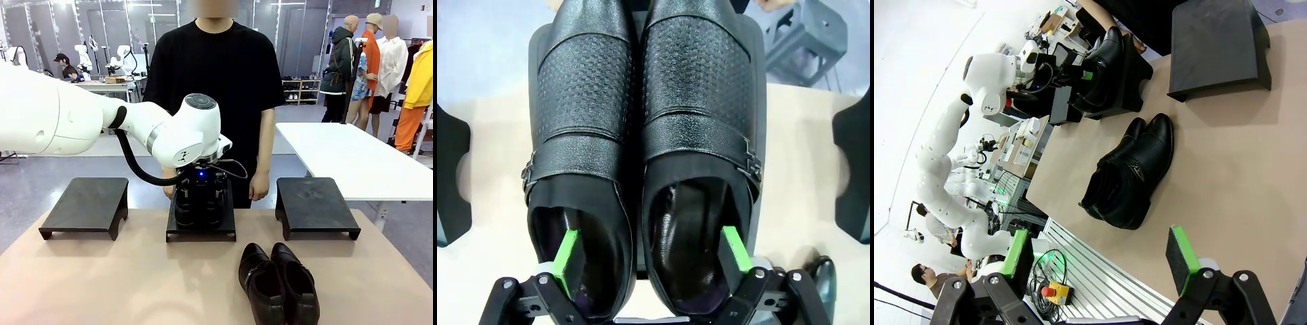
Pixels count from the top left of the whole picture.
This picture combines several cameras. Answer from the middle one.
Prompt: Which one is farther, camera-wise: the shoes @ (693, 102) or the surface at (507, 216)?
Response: the surface at (507, 216)

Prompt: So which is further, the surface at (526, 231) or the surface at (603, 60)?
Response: the surface at (526, 231)

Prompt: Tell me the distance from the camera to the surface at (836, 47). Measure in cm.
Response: 77.0 cm

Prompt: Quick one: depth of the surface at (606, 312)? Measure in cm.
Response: 13.7 cm

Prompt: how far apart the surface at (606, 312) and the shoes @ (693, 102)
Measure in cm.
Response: 13.8 cm

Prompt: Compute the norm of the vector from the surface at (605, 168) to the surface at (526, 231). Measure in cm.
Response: 24.9 cm

